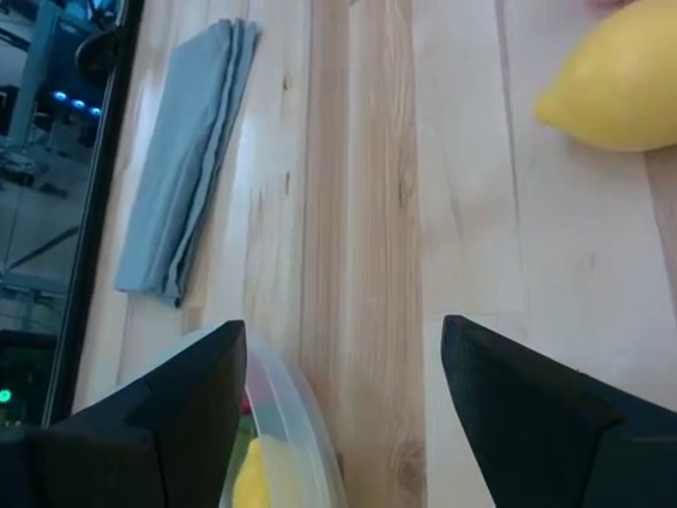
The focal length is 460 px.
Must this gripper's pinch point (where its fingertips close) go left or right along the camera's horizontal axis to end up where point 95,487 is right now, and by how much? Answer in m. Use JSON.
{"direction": "left", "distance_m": 0.024}

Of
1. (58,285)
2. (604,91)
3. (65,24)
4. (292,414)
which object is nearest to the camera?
(604,91)

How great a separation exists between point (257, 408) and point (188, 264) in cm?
16.8

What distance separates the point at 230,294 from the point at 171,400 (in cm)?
24.7

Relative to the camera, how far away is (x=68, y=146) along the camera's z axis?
3.254 m

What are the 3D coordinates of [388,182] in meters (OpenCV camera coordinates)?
(0.025, -0.036, 0.239)

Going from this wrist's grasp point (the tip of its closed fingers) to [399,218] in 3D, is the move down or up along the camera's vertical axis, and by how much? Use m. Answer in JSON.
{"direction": "up", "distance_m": 0.038}

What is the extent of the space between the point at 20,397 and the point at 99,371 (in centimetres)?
252.5

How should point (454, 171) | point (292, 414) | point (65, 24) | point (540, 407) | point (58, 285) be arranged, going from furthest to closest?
1. point (65, 24)
2. point (58, 285)
3. point (454, 171)
4. point (292, 414)
5. point (540, 407)

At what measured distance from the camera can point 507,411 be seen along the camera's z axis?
80 millimetres

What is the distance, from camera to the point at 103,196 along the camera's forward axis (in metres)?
0.505

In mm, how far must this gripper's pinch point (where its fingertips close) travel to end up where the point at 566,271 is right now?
105

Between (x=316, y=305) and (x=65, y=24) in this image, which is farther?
(x=65, y=24)

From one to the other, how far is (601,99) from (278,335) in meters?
0.191

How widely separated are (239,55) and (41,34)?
348.2cm

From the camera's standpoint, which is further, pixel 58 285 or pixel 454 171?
pixel 58 285

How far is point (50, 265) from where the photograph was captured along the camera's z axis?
292.3cm

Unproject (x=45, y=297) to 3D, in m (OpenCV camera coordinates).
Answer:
(-1.919, 0.283, 2.824)

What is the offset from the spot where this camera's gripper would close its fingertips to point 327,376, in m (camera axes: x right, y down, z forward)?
(-0.006, 0.043, 0.125)

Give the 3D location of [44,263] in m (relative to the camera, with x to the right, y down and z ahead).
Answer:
(-2.030, 0.064, 2.975)

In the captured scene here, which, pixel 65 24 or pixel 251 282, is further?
pixel 65 24

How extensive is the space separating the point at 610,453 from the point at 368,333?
168 mm

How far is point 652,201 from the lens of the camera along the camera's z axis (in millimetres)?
161

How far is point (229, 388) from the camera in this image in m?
0.087

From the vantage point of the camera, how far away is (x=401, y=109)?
0.244 meters

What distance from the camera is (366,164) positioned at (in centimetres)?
25.2

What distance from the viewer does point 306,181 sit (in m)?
0.281
